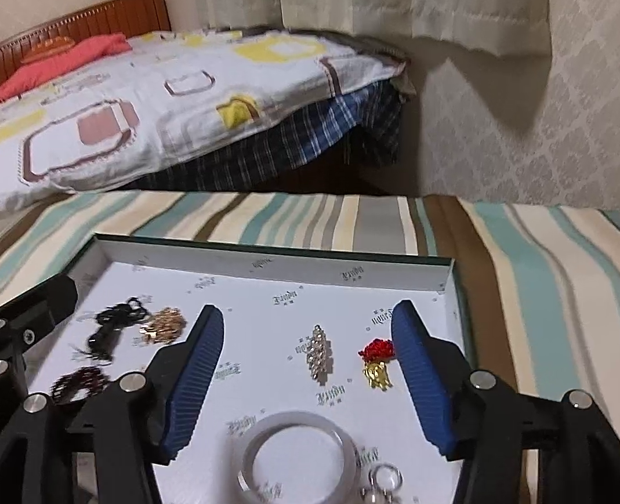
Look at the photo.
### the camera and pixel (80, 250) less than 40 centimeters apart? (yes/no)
Yes

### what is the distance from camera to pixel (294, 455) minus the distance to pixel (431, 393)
10.4 centimeters

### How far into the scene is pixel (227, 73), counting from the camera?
72.7 centimeters

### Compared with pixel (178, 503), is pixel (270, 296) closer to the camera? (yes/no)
No

